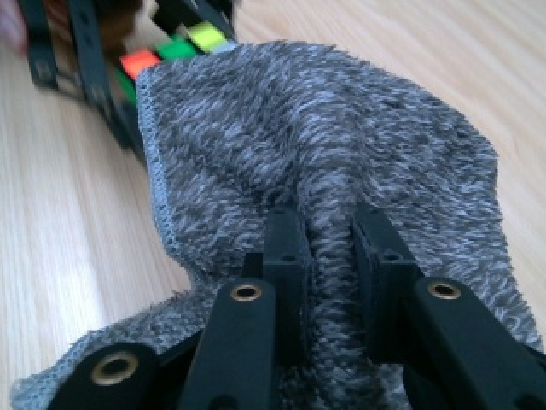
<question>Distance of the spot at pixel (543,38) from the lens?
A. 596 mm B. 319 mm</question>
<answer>B. 319 mm</answer>
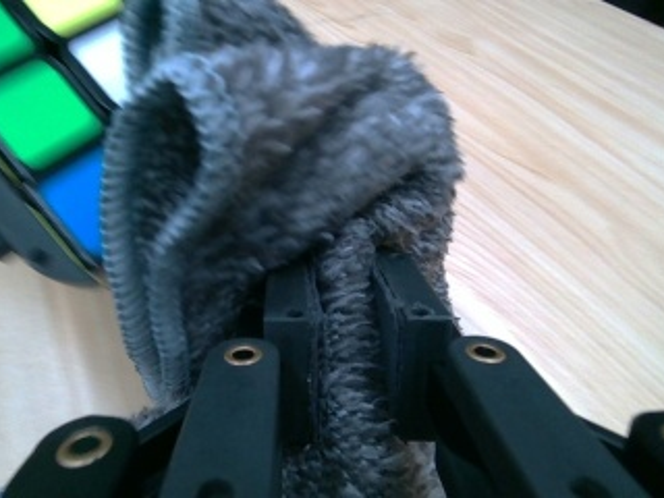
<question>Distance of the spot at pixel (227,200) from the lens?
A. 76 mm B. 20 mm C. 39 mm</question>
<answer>A. 76 mm</answer>
